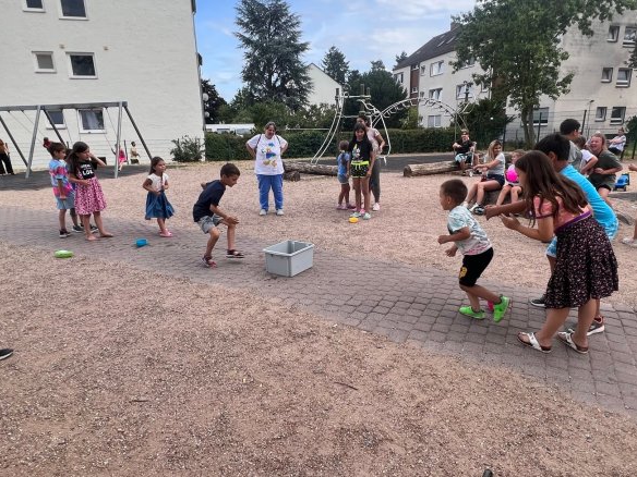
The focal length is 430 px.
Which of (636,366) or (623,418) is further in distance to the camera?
(636,366)

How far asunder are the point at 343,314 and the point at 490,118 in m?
29.8

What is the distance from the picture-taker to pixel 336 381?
2.98m

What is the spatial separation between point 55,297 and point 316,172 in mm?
10865

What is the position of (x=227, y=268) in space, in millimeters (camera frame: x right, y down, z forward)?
(-1144, 377, 5467)

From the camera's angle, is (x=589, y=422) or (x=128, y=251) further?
(x=128, y=251)

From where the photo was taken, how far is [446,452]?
2328mm

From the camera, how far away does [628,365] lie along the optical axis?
310 cm

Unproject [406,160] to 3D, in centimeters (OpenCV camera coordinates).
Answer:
(472, -419, 2320)

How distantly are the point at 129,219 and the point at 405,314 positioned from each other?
21.9 ft

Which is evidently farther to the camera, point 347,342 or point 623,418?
point 347,342

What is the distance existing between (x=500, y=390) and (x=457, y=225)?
1279 mm

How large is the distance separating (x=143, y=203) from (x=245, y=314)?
765 centimetres

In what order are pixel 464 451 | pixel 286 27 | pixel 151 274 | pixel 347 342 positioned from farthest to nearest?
1. pixel 286 27
2. pixel 151 274
3. pixel 347 342
4. pixel 464 451

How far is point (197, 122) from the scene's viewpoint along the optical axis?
23.1 metres

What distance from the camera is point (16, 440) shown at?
2474mm

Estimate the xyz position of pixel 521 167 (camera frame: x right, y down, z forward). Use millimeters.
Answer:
(1403, -493, 2967)

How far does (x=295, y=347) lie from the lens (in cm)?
343

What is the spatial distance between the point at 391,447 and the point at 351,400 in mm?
461

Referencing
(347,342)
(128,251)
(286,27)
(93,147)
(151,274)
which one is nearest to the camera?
(347,342)

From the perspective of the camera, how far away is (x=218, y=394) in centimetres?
286

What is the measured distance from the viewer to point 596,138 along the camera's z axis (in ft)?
21.7

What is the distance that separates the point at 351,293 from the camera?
450 centimetres
